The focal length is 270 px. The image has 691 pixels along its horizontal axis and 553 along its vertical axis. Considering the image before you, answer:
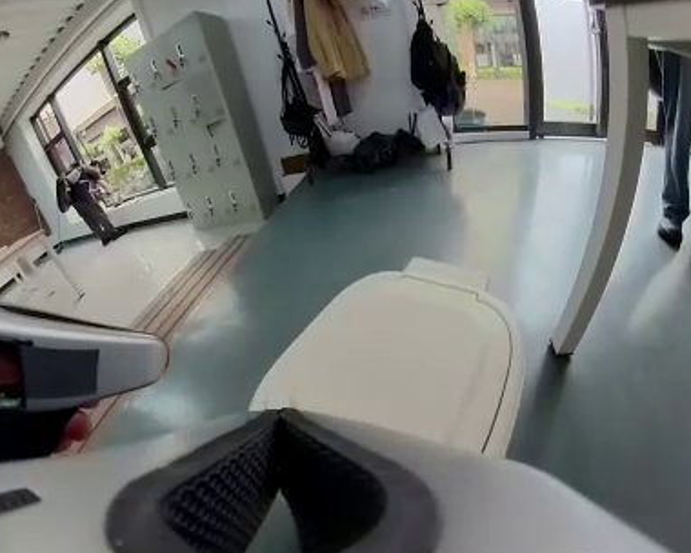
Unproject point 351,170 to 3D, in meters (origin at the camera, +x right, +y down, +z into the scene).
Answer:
(0.070, -0.838, 2.111)

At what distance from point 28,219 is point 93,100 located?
3.237 metres

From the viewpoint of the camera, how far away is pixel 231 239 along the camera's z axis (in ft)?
5.618

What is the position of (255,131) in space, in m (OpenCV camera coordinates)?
(-0.751, -1.298, 2.162)

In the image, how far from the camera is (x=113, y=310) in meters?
1.629

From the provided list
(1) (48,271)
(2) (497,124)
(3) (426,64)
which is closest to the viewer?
(3) (426,64)

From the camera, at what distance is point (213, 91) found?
1.677m

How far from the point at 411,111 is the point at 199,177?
189.2 centimetres

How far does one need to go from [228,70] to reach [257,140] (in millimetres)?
657

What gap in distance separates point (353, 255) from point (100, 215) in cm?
382.2

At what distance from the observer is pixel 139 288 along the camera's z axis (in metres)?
1.832

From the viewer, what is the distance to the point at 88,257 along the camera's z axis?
8.821ft

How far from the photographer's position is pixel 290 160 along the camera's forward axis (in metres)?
2.376

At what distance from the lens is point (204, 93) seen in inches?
66.24

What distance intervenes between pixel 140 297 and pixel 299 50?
83.48 inches

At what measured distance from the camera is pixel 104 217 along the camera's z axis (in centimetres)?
283.5

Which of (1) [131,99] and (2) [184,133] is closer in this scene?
(2) [184,133]

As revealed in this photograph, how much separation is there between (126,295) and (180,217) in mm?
1578

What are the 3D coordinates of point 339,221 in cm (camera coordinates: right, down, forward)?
(-2.8, -28.9, 142.3)

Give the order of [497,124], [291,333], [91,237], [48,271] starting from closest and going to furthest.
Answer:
[291,333] < [497,124] < [48,271] < [91,237]

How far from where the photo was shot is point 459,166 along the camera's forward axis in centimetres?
184.5

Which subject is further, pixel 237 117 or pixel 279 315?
pixel 237 117

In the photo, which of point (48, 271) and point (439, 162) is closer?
point (439, 162)
